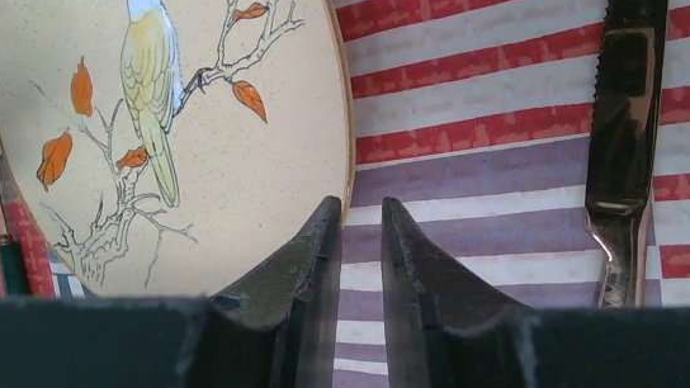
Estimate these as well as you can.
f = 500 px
If I flick the plate at (x=168, y=67) sideways toward whichever left-or-right border of the image is closest, does it go left or right? Answer: left
Does the plate at (x=168, y=67) come before or after the image centre in a right-to-left scan? Answer: after
